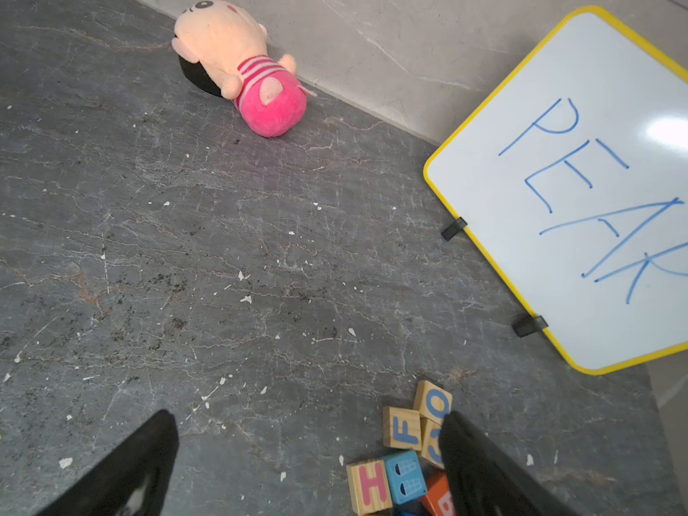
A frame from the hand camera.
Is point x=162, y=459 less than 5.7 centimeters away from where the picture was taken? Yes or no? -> no
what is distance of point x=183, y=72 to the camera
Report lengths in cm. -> About 36.2 centimeters from the camera.
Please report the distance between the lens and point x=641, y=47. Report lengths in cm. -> Roughly 29.5 centimeters.
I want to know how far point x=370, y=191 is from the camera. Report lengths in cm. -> About 40.1 centimeters.
